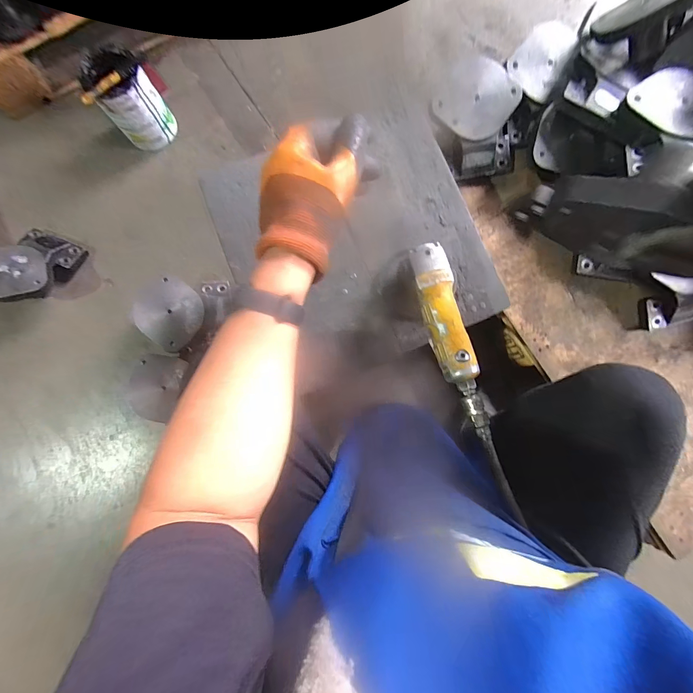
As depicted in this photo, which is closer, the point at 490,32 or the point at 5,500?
the point at 5,500

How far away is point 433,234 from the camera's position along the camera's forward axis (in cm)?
46.6

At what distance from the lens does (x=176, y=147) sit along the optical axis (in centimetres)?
81.8

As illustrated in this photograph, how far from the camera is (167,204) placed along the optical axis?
2.713 ft

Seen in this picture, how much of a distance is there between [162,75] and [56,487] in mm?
1050

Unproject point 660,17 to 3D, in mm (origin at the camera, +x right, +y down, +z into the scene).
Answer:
(530, -555, 537)

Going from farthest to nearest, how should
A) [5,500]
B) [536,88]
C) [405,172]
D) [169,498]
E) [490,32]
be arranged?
[490,32] → [5,500] → [536,88] → [405,172] → [169,498]

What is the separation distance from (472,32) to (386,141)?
0.719 meters

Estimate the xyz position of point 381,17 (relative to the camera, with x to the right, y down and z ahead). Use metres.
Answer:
(0.089, -0.849, 0.822)

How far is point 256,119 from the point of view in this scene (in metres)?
0.824

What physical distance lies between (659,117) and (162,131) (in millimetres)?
994

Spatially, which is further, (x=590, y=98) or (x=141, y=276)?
(x=141, y=276)

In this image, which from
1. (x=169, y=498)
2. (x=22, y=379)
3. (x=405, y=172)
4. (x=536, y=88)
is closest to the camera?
(x=169, y=498)

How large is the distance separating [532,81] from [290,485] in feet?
2.711

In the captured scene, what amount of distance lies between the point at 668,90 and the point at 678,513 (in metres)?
0.740

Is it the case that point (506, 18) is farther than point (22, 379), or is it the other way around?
point (506, 18)

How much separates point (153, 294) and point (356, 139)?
1.960 ft

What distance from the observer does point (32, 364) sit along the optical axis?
78.1 cm

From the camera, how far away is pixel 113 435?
759mm

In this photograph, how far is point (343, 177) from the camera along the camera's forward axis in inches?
9.67

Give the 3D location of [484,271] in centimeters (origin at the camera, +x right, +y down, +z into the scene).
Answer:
(20.0, -11.0, 46.2)

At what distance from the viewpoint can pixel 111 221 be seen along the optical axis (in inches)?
31.20

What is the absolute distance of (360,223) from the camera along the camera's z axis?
0.470 m
